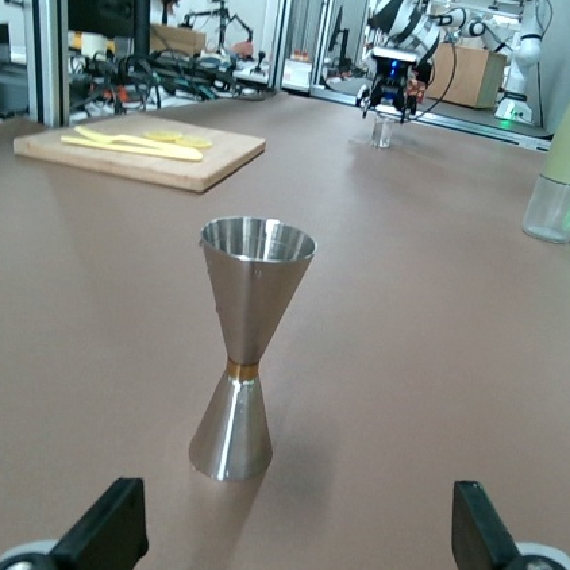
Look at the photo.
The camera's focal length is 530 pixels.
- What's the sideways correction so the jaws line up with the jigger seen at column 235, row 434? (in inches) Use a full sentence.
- To line the gripper up with the jigger seen at column 235, row 434, it needs to move 1.4 in left.
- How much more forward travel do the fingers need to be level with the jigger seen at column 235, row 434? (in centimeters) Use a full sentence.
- The gripper's remaining advance to be level with the jigger seen at column 235, row 434 is 8.2 cm.
